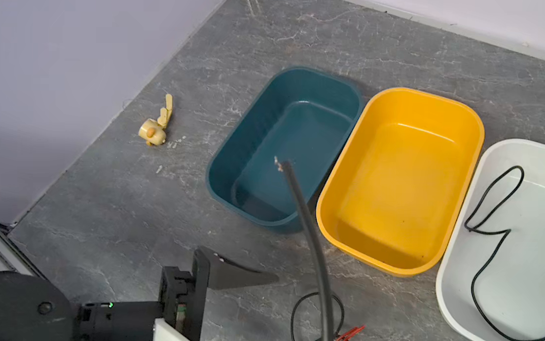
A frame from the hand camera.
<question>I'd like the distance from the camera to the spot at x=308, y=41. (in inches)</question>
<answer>Close to 26.4 in.</answer>
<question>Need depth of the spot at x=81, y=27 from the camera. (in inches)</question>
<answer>26.5 in.</answer>
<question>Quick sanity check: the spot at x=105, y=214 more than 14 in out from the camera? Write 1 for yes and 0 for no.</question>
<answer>1</answer>
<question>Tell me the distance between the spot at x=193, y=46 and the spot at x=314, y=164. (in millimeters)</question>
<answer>It's about 404 mm.</answer>
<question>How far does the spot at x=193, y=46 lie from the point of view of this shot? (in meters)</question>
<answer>I'd estimate 0.760 m.</answer>
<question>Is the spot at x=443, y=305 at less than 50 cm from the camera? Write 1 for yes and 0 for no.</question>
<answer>1</answer>
